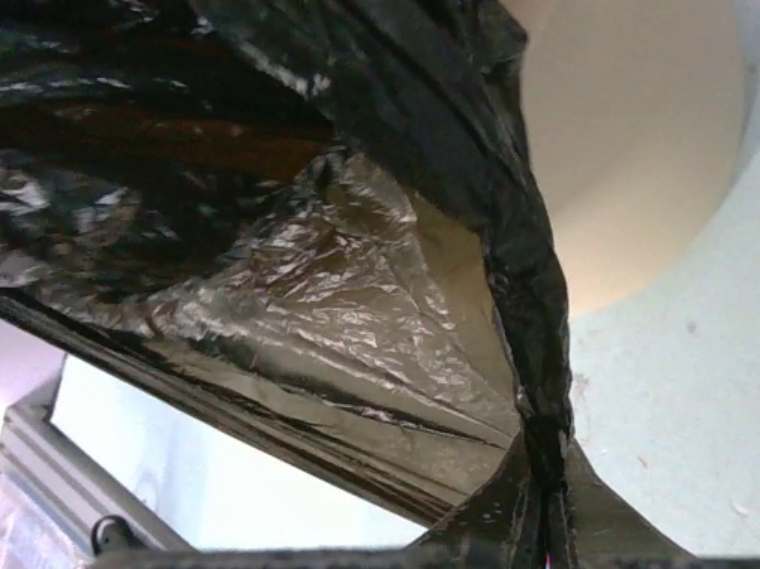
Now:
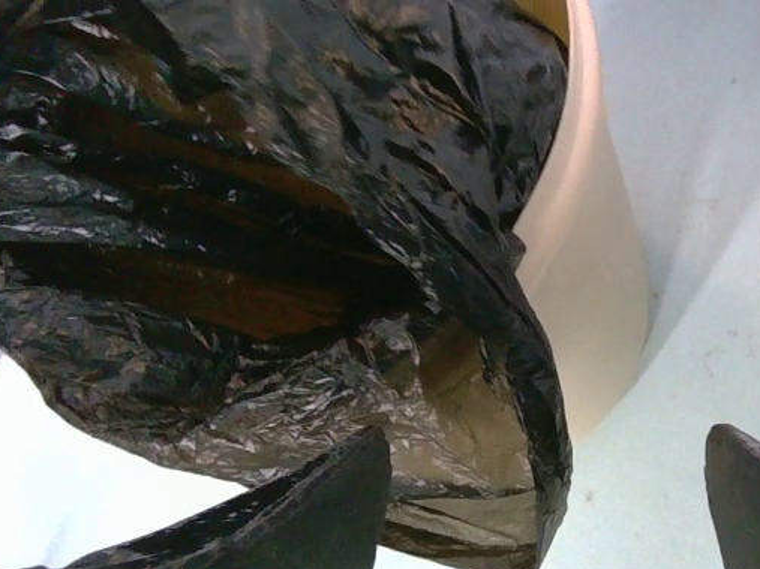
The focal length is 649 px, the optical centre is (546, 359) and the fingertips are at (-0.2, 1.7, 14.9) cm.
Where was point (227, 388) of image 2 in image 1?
[229, 236]
